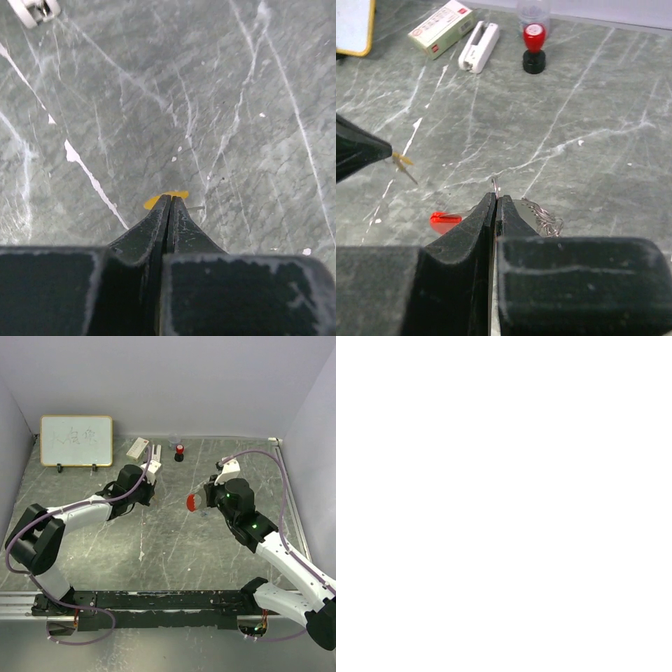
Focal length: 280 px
### camera to the surface at 0,62 distance pls
I need it in centimeters. Digits only.
26.3

### Tell me the distance from the viewpoint to the surface at 109,105. I need it in centimeters. Digits only.
25.6

### At what distance from the camera does the surface at 15,164 appear? I need it in centimeters. Digits only.
24.9

### Compute the depth of the surface at 106,37 in camera coordinates. I need it in centimeters. Digits only.
26.6

